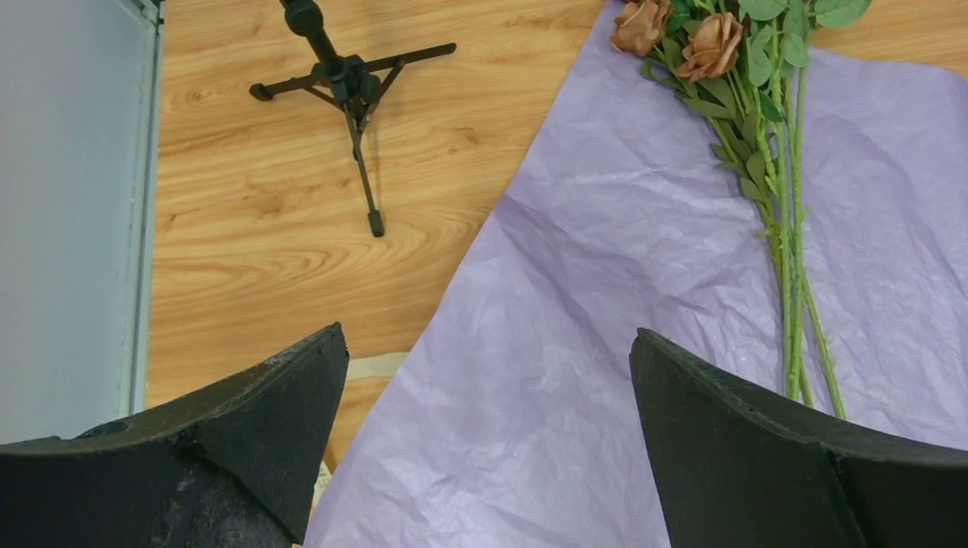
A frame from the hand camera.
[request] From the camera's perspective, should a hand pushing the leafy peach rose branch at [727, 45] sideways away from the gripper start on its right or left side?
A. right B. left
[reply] B
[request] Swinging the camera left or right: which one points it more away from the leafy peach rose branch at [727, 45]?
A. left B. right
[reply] A
